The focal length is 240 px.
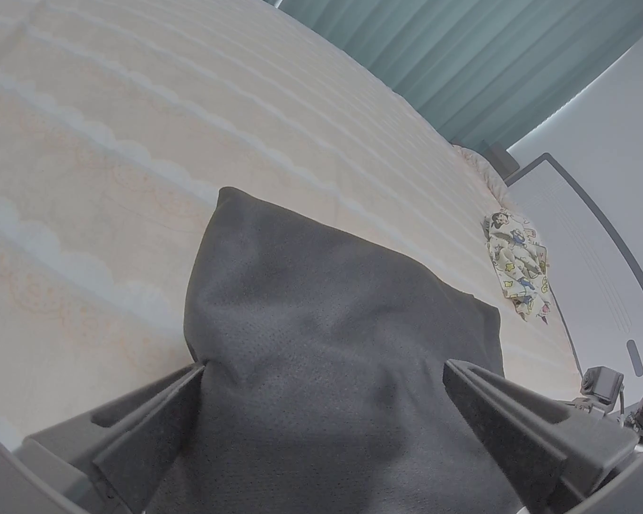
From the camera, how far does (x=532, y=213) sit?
3.628 feet

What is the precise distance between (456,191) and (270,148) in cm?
54.2

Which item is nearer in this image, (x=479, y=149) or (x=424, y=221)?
(x=424, y=221)

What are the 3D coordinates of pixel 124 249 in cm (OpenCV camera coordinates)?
(-9.1, -0.3, 9.6)

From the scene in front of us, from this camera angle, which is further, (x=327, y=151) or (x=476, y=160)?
(x=476, y=160)

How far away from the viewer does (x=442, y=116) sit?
1384 millimetres

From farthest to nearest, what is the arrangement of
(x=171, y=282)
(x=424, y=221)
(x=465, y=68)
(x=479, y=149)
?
(x=479, y=149)
(x=465, y=68)
(x=424, y=221)
(x=171, y=282)

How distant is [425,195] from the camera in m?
0.385

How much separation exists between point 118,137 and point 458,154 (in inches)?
54.70

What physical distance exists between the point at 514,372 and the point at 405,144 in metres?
0.488

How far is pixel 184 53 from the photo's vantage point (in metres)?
0.200

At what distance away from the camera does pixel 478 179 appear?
99.2 cm

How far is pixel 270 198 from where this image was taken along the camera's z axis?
0.553 feet

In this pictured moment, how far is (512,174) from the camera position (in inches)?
50.94

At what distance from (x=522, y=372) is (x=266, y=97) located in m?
0.537

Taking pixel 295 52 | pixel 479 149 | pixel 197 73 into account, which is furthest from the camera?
pixel 479 149

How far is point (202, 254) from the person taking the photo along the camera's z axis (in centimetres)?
11.1

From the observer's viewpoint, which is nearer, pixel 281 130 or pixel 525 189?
pixel 281 130

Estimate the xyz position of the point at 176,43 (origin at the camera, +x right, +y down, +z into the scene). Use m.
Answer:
(-0.174, -0.249, 0.202)

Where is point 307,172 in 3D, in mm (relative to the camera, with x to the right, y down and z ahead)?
(-13, -76, 213)

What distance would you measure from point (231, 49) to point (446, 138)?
170.2 cm

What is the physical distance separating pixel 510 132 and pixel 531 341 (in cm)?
174.7

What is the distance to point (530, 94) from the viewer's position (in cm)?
110.3
